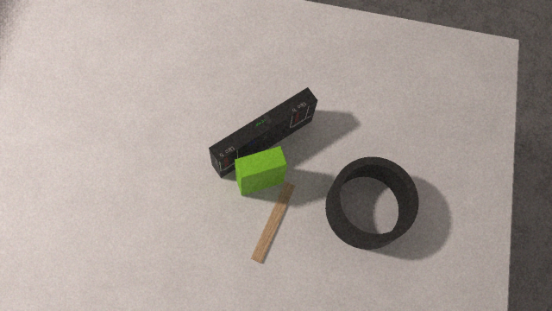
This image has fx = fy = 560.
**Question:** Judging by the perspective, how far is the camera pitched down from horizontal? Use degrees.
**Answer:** 71°

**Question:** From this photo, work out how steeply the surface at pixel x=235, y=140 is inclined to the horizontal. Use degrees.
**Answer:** 0°

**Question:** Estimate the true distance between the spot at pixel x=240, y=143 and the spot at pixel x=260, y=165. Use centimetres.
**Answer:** 3.6 cm

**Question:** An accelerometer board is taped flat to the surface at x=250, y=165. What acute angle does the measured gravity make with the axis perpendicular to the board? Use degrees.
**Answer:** 0°

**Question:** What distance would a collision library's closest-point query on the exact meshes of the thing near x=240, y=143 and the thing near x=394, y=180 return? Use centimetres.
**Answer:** 7.5 cm

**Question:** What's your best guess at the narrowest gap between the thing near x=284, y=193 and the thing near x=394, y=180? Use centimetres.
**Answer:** 3.8 cm

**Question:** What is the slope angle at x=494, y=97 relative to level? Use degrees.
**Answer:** 0°

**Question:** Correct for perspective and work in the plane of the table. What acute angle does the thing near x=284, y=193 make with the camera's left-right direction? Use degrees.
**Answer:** 66°

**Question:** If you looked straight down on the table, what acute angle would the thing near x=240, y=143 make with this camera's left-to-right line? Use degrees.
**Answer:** 34°

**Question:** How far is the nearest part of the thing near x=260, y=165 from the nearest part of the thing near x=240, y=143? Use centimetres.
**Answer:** 1.0 cm

